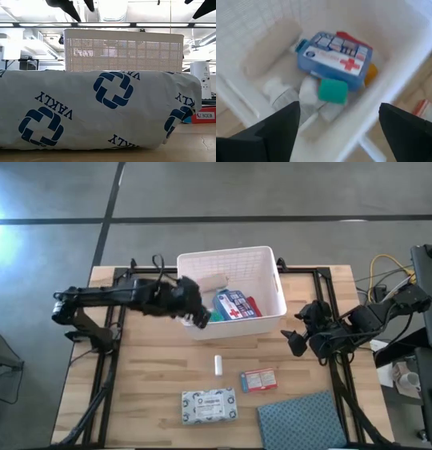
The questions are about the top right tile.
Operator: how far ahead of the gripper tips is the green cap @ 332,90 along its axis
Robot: 0.185 meters
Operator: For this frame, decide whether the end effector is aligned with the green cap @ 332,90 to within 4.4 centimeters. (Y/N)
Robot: N
